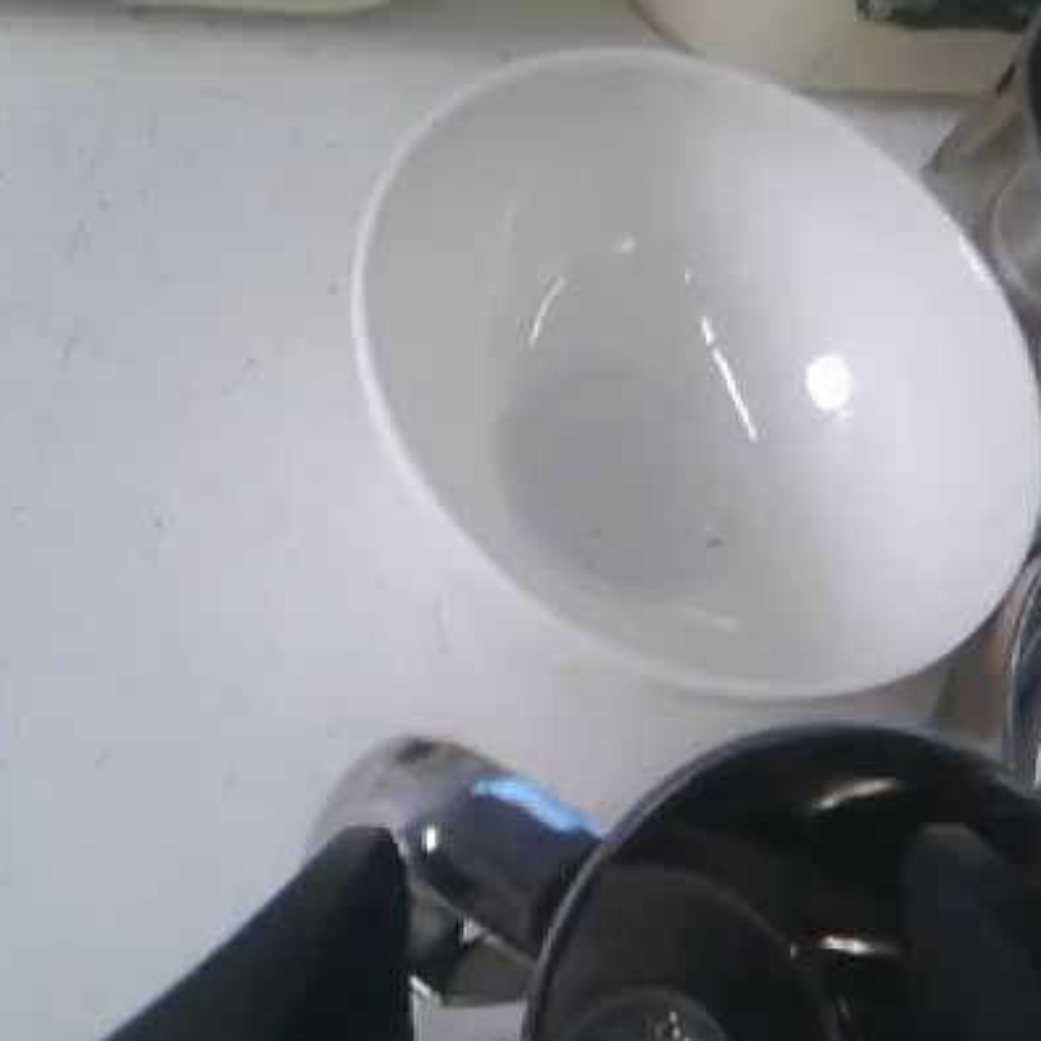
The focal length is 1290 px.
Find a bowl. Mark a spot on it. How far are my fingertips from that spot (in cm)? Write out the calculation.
Where the fingertips would meet: at (660, 919), depth ~ 12.0 cm
Bowl: at (691, 362), depth ~ 26.3 cm
Forward = object depth - fingertip depth = 26.3 - 12.0 = 14.3 cm
Right of the fingertips ~ 0.8 cm
Down from the fingertips ~ -7.5 cm
Total distance = sqrt(forward**2 + right**2 + down**2) = sqrt(14.3**2 + 0.8**2 + (-7.5)**2) = 16.2 cm
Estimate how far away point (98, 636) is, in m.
0.201
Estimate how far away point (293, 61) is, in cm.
25.8
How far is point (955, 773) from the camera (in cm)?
16.3
